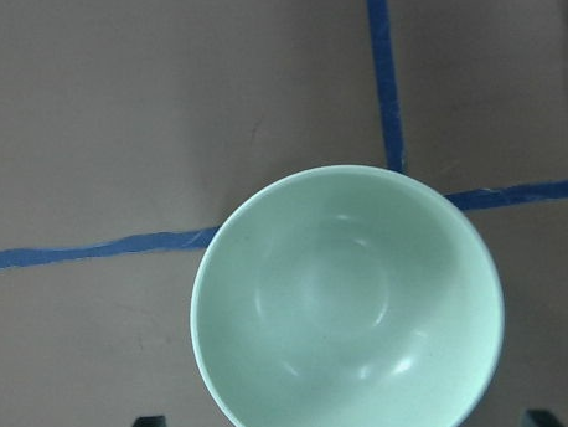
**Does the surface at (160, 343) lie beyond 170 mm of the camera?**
yes

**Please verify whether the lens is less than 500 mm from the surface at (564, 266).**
yes

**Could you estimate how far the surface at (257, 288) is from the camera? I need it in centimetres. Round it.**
28

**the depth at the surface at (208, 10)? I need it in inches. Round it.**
11

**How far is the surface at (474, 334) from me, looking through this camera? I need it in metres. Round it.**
0.26

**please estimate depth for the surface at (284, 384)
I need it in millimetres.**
283

